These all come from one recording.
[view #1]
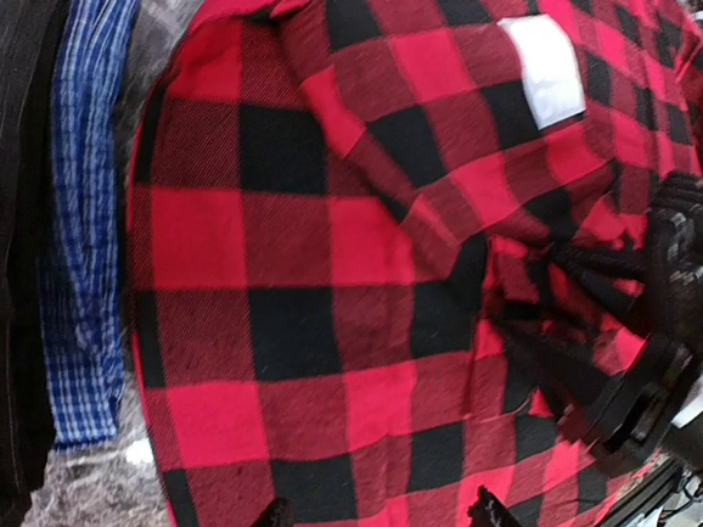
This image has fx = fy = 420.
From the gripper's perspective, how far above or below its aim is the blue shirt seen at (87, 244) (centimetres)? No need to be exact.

5 centimeters up

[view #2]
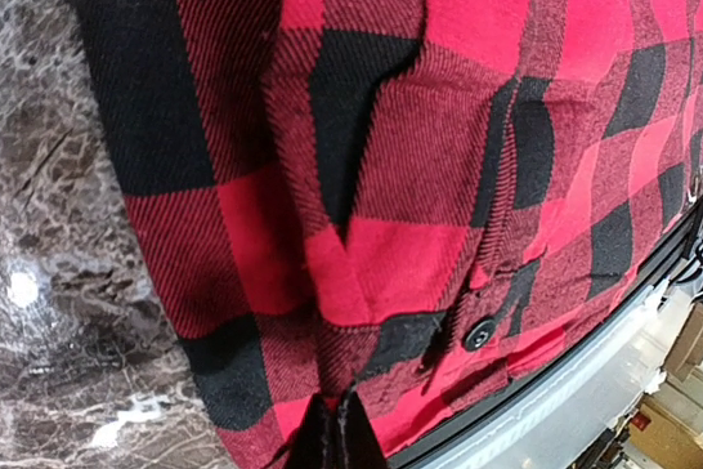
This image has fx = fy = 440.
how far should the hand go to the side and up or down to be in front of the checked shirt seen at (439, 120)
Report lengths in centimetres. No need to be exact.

2 centimeters right and 6 centimeters up

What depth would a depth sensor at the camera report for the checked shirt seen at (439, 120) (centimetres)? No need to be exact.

around 9 centimeters

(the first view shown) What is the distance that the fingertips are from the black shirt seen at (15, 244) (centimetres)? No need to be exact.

around 12 centimeters

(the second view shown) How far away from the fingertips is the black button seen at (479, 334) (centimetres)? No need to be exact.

around 5 centimeters

